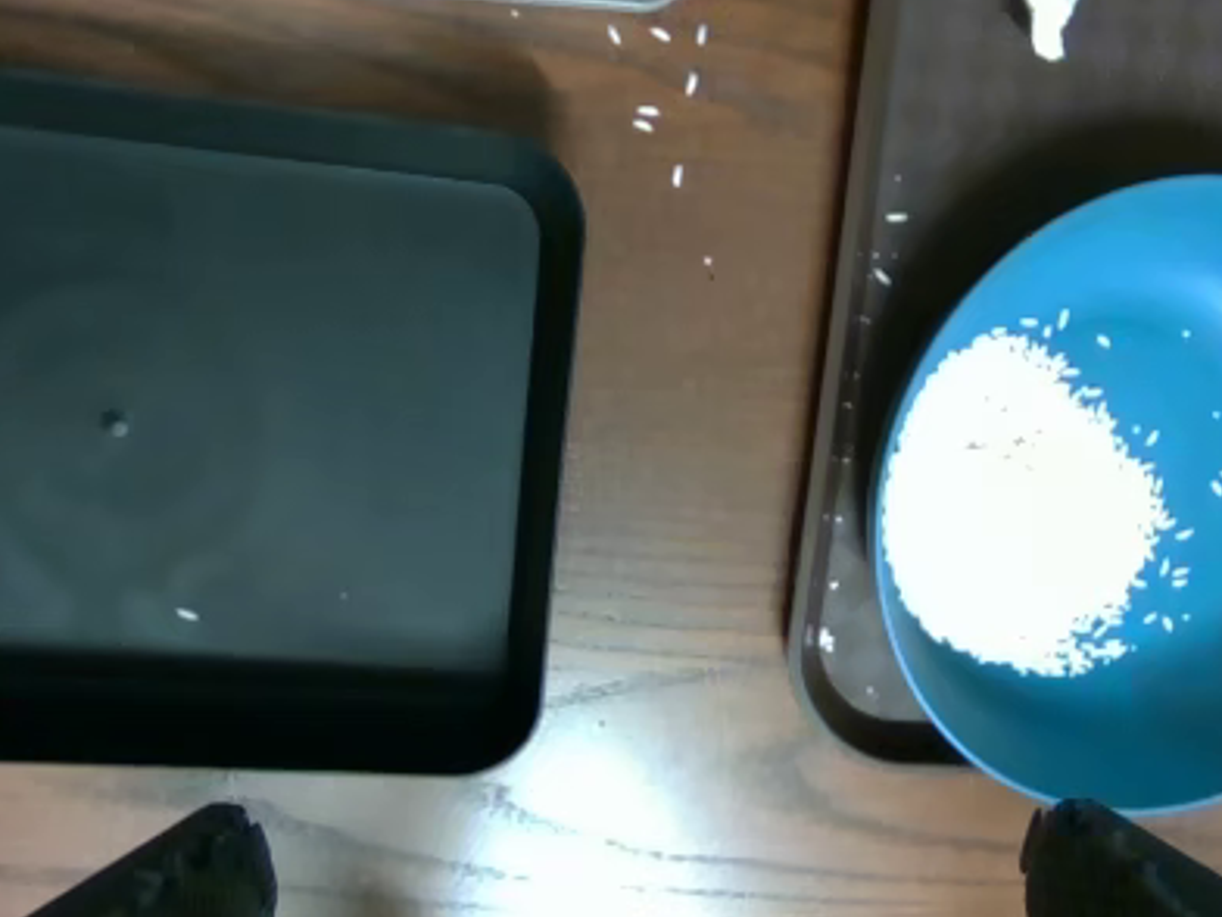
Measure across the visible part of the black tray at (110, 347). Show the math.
True span ≈ 18.8 cm
Edges: (91, 758), (110, 91)
Span in pixels = √((110 − 91)² + (758 − 91)²) = 667 px
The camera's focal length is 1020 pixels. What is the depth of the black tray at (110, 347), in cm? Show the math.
Distance = focal length × true span ÷ span in pixels = 1020 × 18.8 ÷ 667 = 28.7 cm
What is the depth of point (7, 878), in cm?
32.4
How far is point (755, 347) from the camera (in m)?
0.33
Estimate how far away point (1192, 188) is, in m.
0.29
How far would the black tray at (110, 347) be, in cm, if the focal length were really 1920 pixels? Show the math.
Distance = focal length × true span ÷ span in pixels = 1920 × 18.8 ÷ 667 = 54.1 cm
